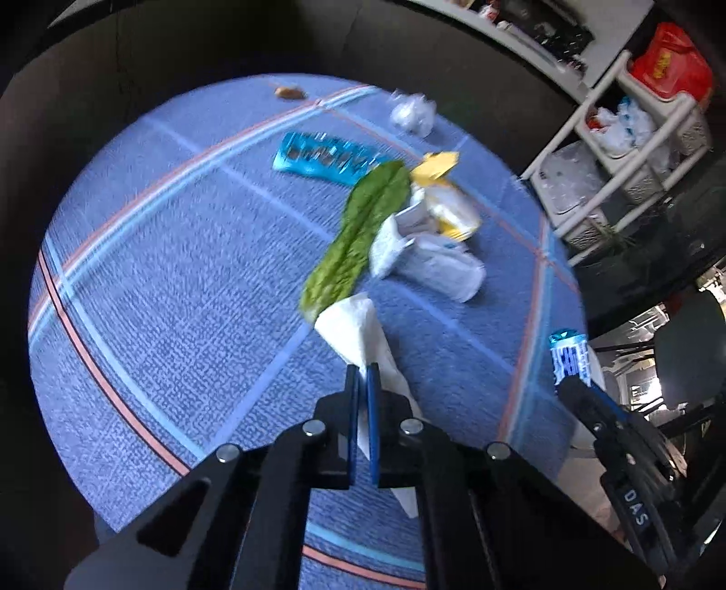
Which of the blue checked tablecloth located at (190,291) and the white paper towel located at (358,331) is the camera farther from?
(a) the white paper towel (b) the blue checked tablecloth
(b)
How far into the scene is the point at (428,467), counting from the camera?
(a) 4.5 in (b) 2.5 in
(b)
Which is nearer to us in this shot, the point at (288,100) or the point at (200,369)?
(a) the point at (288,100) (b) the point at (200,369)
(b)
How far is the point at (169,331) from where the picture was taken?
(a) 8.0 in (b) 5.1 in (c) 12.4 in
(b)
